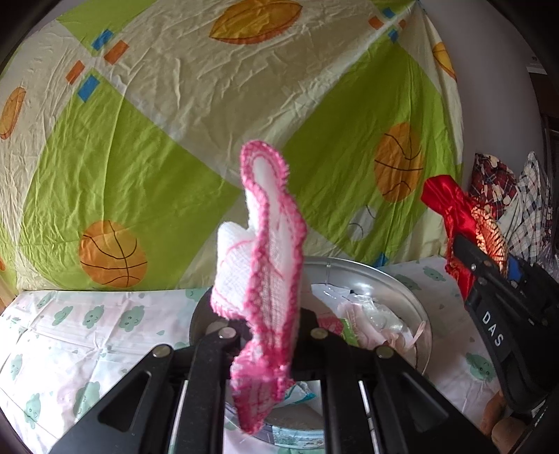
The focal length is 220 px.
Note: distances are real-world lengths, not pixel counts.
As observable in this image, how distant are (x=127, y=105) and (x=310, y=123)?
0.277 meters

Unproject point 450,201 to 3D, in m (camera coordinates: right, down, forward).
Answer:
(0.142, -0.030, 0.125)

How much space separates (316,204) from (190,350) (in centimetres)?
32.1

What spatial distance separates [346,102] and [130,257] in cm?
44.4

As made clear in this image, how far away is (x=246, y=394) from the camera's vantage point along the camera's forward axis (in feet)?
0.177

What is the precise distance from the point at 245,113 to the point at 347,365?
304 mm

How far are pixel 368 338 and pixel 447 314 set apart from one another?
0.593 ft

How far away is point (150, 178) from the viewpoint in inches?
10.16

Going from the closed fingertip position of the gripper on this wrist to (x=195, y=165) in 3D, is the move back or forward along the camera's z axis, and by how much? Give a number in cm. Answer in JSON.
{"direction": "forward", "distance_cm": 14.1}

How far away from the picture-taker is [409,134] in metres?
0.326

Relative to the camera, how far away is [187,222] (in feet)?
1.015

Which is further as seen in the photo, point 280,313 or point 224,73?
point 224,73

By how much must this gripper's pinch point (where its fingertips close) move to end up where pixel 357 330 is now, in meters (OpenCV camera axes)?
(0.105, 0.080, 0.103)

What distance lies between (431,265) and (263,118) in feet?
1.554

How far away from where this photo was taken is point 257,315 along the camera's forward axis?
6.3 cm

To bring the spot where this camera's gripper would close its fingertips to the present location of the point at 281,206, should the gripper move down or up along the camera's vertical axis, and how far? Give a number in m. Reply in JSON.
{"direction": "up", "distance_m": 0.047}

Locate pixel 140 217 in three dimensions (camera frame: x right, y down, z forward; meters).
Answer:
(-0.200, -0.033, 0.278)

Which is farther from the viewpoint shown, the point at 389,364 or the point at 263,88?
the point at 263,88

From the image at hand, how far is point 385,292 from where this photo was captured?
10.96 inches

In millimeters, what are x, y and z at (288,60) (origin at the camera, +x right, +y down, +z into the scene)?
(23, -269, 238)

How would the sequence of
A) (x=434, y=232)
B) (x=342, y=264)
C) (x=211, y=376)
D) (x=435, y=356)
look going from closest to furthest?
(x=211, y=376) < (x=435, y=356) < (x=342, y=264) < (x=434, y=232)

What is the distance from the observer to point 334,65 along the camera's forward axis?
252mm

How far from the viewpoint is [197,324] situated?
20.9 centimetres

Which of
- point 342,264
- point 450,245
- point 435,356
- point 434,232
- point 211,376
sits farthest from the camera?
point 434,232

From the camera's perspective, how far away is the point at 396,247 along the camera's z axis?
0.417m

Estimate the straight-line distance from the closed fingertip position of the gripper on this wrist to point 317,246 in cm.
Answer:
27.1
